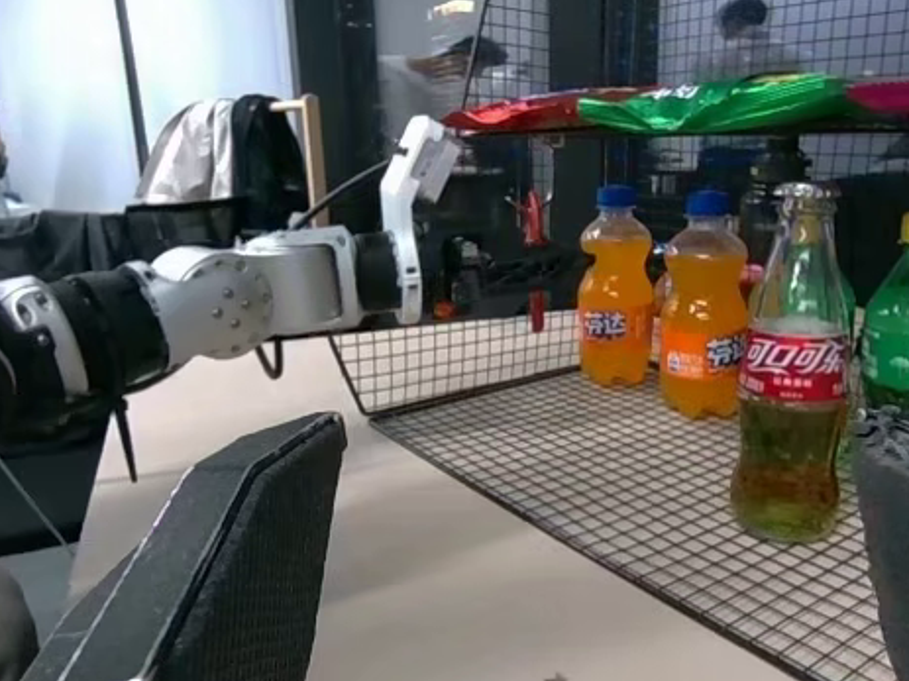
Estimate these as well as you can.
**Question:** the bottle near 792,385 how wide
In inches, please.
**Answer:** 1.8 in

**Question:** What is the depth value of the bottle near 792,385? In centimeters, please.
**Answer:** 36.9 cm

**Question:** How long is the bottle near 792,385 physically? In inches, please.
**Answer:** 6.9 in

